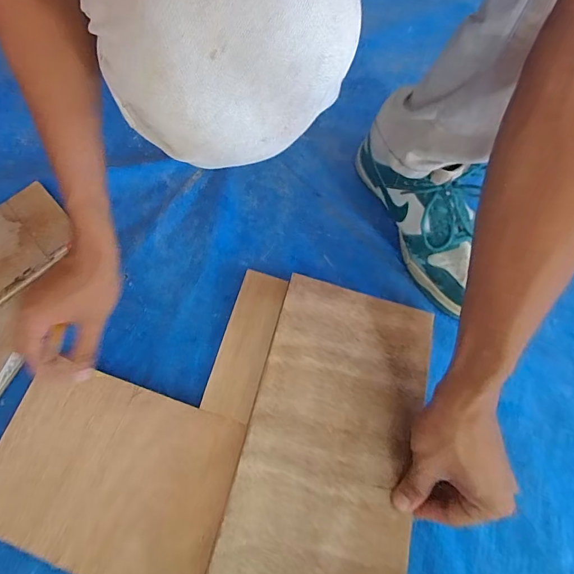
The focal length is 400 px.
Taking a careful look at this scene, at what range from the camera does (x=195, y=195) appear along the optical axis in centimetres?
53.5

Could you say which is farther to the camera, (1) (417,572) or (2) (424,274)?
(2) (424,274)

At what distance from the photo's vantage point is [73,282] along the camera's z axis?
33.9 centimetres

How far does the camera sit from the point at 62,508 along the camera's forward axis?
37.7 cm

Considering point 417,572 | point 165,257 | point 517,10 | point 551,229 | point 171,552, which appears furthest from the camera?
point 165,257

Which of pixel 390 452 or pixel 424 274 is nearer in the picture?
pixel 390 452

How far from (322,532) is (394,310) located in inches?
8.97

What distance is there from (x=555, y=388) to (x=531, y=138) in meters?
0.34

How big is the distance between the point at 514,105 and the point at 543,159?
4.3 centimetres

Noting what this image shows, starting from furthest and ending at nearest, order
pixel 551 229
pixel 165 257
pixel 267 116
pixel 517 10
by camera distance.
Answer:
pixel 165 257 > pixel 517 10 > pixel 551 229 > pixel 267 116

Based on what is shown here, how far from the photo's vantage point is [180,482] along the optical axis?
403mm

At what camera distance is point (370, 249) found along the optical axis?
54.0 centimetres

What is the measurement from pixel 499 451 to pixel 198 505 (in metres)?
0.27

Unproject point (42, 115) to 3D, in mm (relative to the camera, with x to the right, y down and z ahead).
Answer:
(-211, -148, 300)

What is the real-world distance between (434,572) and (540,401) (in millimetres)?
211

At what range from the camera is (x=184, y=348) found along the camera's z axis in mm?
458

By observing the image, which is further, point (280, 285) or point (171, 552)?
point (280, 285)

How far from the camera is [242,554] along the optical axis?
14.82 inches

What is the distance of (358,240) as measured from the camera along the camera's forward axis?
54.4 centimetres

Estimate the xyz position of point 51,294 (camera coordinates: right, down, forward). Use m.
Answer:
(-0.216, 0.006, 0.338)

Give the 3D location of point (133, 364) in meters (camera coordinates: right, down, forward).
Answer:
(-0.175, 0.085, 0.440)

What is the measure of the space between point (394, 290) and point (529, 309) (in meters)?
0.22

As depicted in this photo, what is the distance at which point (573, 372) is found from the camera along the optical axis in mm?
510
